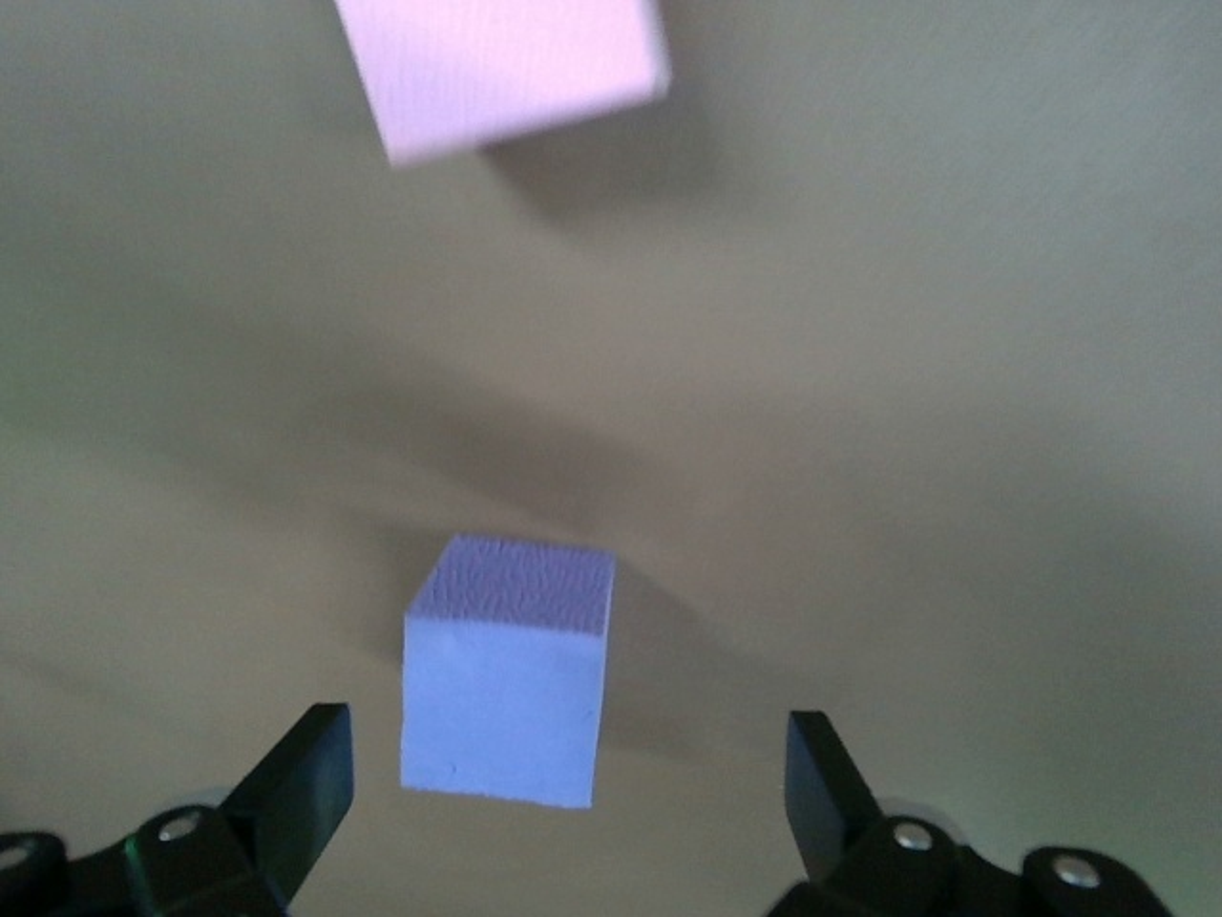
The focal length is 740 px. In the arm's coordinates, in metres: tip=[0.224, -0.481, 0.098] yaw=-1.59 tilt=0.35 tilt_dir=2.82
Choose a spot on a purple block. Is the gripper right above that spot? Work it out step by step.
Purple block: pixel (506, 619)
Going straight down, the gripper lands at: (617, 520)
Error right in the picture ~ -0.028 m
Error up in the picture ~ -0.006 m
Picture right, in the arm's axes = (cos(yaw), sin(yaw)) = (cos(-1.59), sin(-1.59)) = (-0.019, -1.000)
Picture up, in the arm's axes = (-sin(yaw), cos(yaw)) = (1.000, -0.019)
Move = error right * picture right + error up * picture up = -0.028 * (-0.019, -1.000) + (-0.006) * (1.000, -0.019) = (-0.005, 0.028) m
Target = tip + move = (0.224, -0.481) + (-0.005, 0.028) = (0.219, -0.453) m
Length of the move = sqrt((-0.005)**2 + 0.028**2) = 0.028 m
Lined up (within 0.02 m)? 0.028 >= 0.02, so no
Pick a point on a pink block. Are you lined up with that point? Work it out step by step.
Pink block: pixel (461, 75)
Going straight down, the gripper lands at: (617, 520)
Error right in the picture ~ -0.023 m
Error up in the picture ~ 0.136 m
Picture right, in the arm's axes = (cos(yaw), sin(yaw)) = (cos(-1.59), sin(-1.59)) = (-0.019, -1.000)
Picture up, in the arm's axes = (-sin(yaw), cos(yaw)) = (1.000, -0.019)
Move = error right * picture right + error up * picture up = -0.023 * (-0.019, -1.000) + 0.136 * (1.000, -0.019) = (0.136, 0.020) m
Target = tip + move = (0.224, -0.481) + (0.136, 0.020) = (0.360, -0.461) m
Length of the move = sqrt(0.136**2 + 0.020**2) = 0.137 m
Lined up (within 0.02 m)? 0.137 >= 0.02, so no
